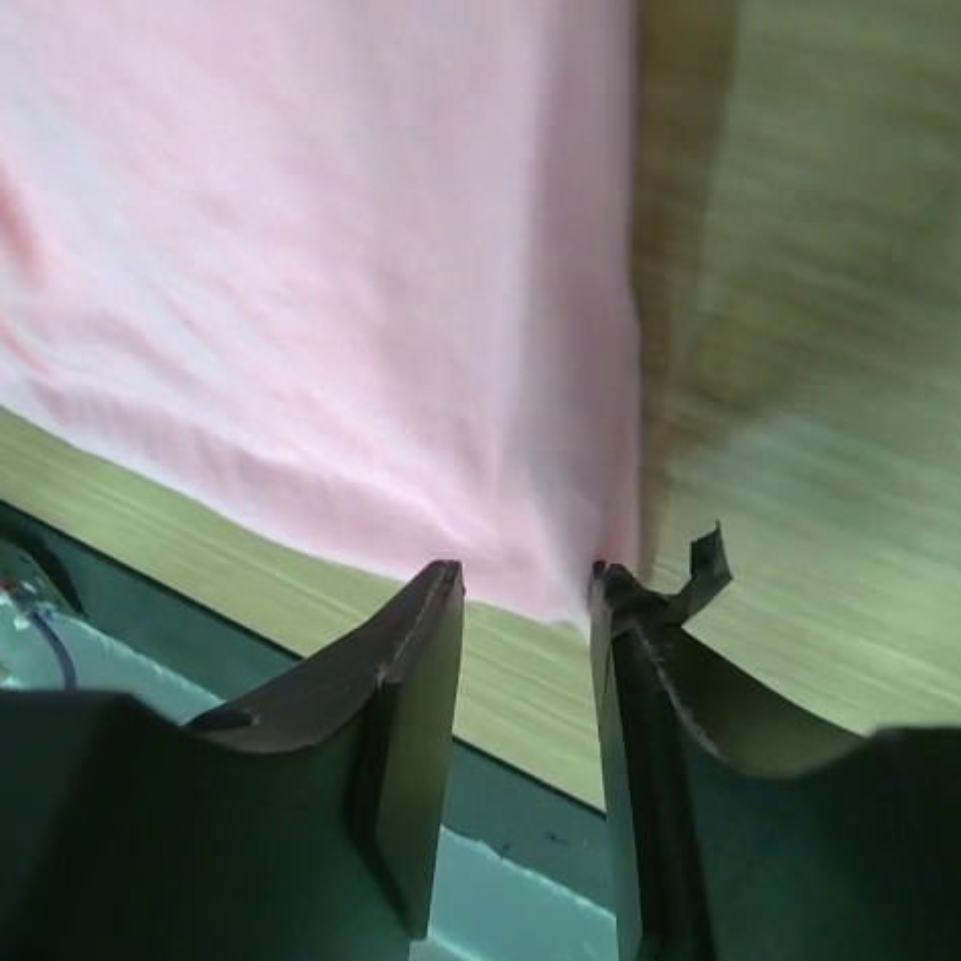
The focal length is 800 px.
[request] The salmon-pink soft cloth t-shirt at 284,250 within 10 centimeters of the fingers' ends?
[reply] Yes.
